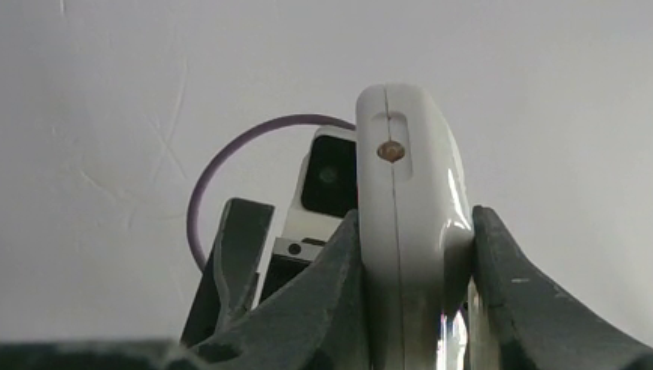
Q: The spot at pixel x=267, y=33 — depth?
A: around 73.3 centimeters
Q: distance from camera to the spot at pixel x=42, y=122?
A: around 71.8 centimeters
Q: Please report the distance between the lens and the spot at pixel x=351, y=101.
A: around 76.7 centimeters
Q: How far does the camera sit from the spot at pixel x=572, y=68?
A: around 80.2 centimeters
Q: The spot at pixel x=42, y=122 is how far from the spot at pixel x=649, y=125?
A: around 74.4 centimeters
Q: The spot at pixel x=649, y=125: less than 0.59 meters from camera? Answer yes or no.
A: no
